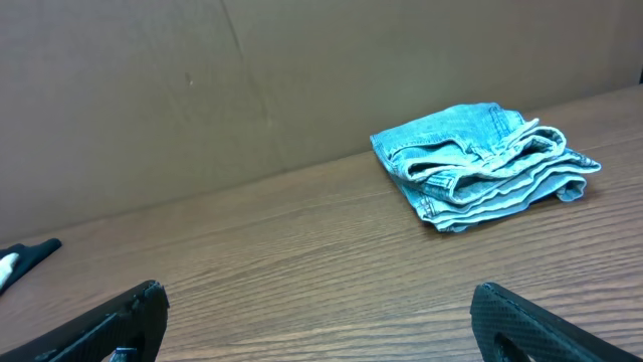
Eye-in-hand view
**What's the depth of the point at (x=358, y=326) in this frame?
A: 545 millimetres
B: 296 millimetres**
B

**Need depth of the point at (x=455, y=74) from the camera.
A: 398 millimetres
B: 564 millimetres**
B

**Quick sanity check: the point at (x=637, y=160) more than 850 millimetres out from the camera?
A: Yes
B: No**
B

